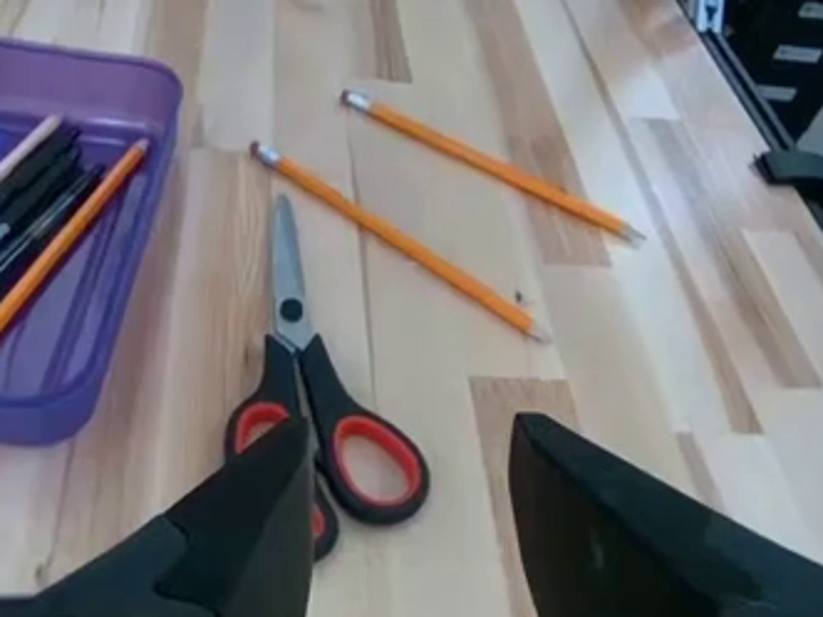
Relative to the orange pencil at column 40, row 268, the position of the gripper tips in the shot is lower.
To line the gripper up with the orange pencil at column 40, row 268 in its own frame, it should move 145 mm to the left and 46 mm down.
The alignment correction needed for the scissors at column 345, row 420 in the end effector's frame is 11 mm to the left and 95 mm down.
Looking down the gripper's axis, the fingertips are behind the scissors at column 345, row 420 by 191 mm.
